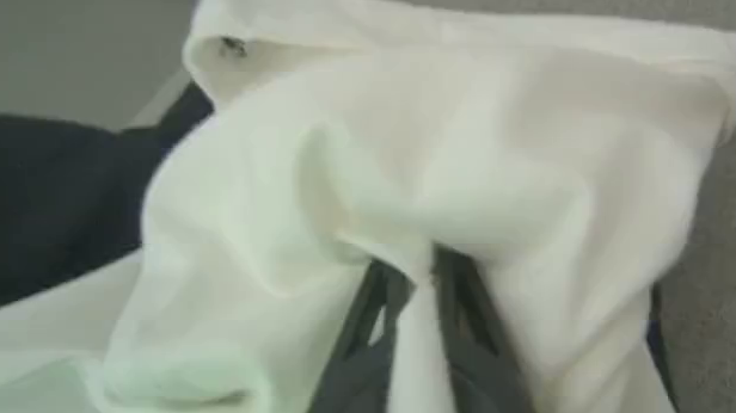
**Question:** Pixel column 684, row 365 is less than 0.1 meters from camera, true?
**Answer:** Nope

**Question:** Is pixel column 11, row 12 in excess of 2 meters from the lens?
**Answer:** Nope

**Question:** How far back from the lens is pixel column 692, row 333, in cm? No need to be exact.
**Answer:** It's 18 centimeters away.

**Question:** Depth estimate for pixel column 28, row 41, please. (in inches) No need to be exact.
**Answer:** It's roughly 39 inches from the lens.

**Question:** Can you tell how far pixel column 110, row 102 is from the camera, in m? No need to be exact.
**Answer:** Pixel column 110, row 102 sits about 0.87 meters away.

